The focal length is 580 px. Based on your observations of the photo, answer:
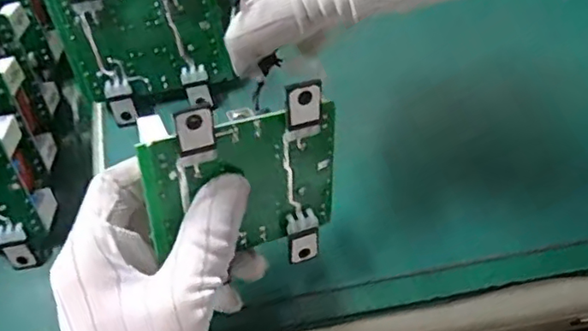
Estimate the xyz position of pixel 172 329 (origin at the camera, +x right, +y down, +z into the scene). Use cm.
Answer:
(-4.8, 6.5, 22.9)

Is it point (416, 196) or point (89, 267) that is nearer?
point (89, 267)

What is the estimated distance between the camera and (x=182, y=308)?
0.23 metres

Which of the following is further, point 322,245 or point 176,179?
point 322,245

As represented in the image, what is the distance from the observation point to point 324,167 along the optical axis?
0.924ft

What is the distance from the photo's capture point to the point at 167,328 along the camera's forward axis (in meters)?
0.23

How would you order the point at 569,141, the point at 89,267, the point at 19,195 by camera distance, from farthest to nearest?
the point at 569,141 > the point at 19,195 > the point at 89,267

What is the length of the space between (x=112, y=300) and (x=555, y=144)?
27.3 cm

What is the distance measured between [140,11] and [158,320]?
0.19 m

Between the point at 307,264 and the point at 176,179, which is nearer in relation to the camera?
the point at 176,179

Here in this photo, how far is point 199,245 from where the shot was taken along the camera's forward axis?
0.24 meters

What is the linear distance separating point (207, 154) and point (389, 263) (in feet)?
0.48

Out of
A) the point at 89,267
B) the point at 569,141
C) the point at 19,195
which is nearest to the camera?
the point at 89,267

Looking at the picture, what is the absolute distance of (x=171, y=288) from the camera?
235 millimetres

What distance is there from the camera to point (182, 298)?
23.2 cm

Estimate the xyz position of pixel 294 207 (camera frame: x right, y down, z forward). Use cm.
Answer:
(0.0, 2.1, 28.4)

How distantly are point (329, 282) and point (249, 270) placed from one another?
0.218 feet

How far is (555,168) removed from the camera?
0.36 m

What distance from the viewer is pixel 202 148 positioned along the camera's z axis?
0.24 m

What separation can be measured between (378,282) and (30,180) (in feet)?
0.71

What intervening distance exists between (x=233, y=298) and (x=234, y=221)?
0.05 metres

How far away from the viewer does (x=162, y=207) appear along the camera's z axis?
25.1cm

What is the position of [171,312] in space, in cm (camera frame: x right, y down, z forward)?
(-4.9, 5.9, 23.0)
